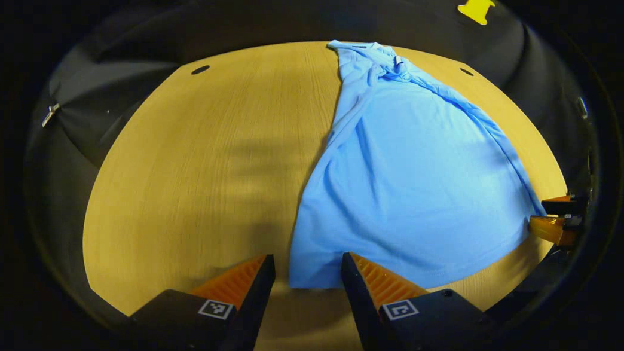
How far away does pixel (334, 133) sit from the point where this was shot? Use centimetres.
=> around 20.6 centimetres
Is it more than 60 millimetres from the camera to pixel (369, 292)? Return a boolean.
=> true
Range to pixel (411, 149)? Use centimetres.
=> around 20.6 centimetres
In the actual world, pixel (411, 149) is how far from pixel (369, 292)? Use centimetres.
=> around 18.4 centimetres
